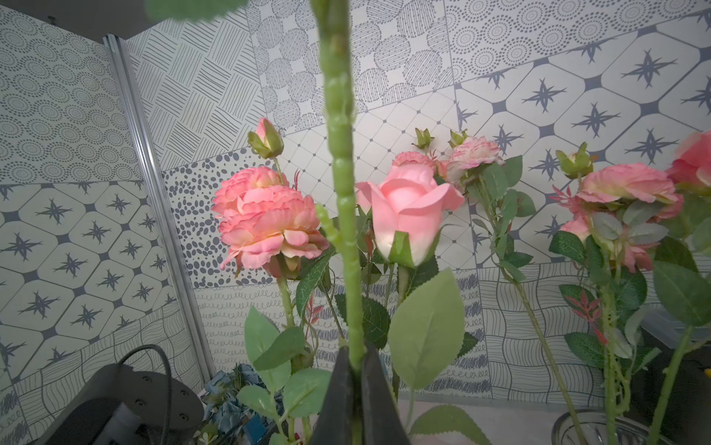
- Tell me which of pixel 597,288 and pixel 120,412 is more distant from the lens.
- Pixel 597,288
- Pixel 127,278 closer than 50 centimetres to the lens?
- No
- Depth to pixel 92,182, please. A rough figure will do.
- About 59 centimetres
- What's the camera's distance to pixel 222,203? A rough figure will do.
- About 20 centimetres
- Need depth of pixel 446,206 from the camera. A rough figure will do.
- About 15 centimetres
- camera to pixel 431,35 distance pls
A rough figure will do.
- About 46 centimetres
